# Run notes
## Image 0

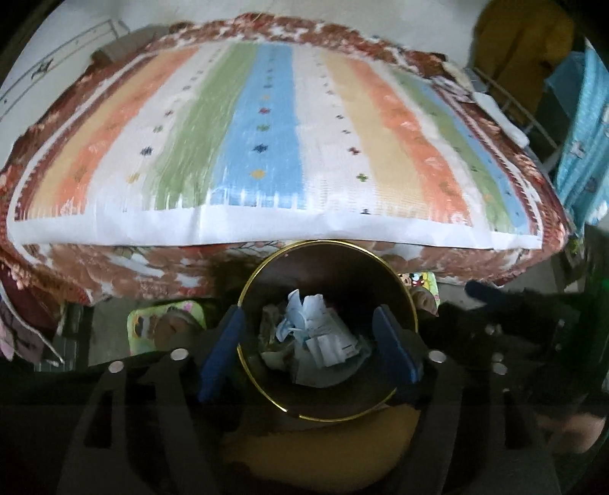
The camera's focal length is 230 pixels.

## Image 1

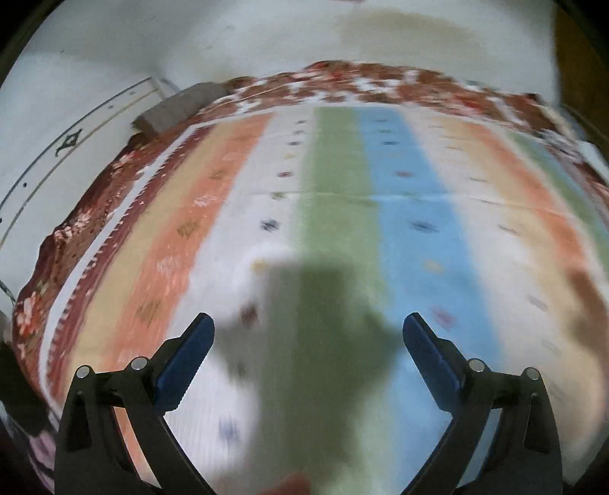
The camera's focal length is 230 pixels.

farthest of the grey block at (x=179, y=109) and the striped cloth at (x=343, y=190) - The grey block
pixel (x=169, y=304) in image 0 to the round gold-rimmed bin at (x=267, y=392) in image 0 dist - 38 cm
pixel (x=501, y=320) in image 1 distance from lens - 17 cm
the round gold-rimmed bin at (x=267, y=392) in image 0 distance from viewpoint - 23 cm
